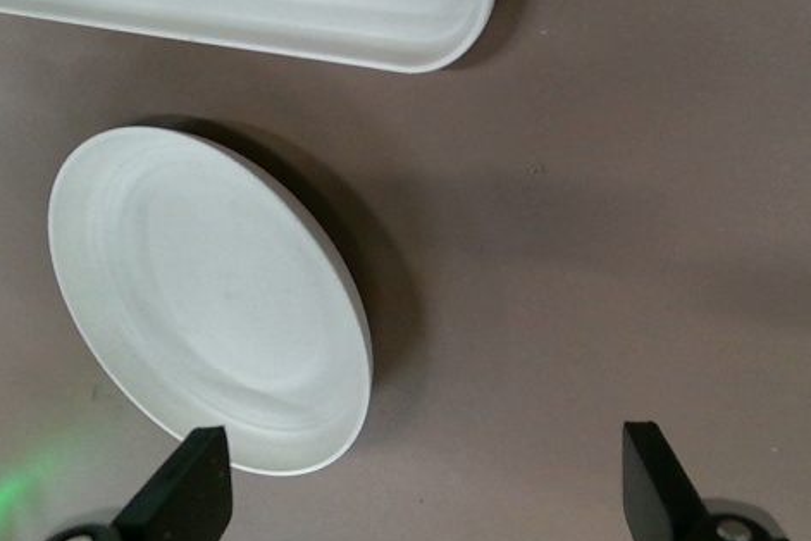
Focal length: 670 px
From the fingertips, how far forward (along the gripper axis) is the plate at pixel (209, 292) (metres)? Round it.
0.20 m
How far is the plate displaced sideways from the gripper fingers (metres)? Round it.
0.13 m left
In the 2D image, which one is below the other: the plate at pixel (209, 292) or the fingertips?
the fingertips
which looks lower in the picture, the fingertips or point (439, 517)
point (439, 517)
